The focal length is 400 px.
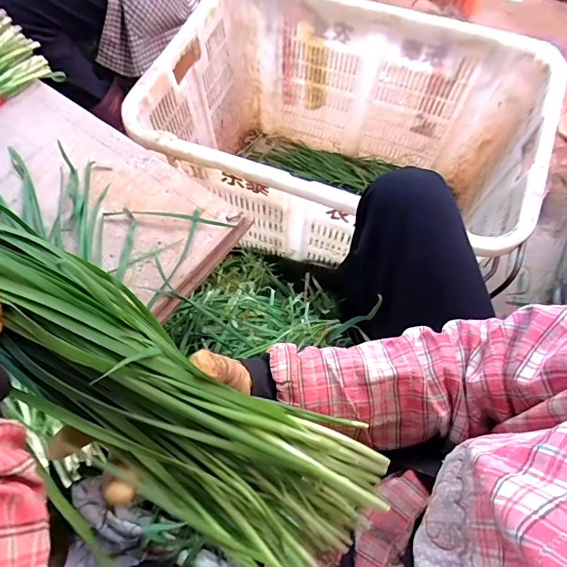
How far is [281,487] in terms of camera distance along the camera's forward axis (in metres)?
0.259

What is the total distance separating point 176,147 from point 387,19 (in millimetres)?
465

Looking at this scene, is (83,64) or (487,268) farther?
(83,64)

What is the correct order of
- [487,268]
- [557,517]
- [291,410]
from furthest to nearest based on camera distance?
[487,268], [291,410], [557,517]

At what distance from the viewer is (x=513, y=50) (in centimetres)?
74.5

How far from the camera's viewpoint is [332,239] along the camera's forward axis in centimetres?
73.6

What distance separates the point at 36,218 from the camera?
1.731 feet

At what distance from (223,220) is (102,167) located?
19.9 centimetres

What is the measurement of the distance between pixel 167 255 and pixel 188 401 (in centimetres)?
31.9

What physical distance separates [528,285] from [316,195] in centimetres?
59.1

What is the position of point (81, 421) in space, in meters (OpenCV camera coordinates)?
(-0.108, 0.074, 0.203)

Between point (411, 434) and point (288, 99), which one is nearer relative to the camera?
point (411, 434)

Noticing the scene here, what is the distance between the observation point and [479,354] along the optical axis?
12.90 inches

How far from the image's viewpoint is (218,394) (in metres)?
0.237

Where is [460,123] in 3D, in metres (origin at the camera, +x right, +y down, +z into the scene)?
(0.375, -0.338, 0.907)

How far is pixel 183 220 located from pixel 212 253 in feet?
0.195

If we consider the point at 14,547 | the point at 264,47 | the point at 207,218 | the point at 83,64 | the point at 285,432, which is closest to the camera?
the point at 14,547

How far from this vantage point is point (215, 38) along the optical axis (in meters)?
0.849

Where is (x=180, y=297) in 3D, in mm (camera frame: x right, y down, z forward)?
(-130, 19, 494)

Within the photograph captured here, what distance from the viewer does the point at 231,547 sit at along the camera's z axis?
0.220m

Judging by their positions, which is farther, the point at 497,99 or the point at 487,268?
the point at 497,99

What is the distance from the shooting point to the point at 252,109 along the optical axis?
41.53 inches

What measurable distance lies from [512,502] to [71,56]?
966mm
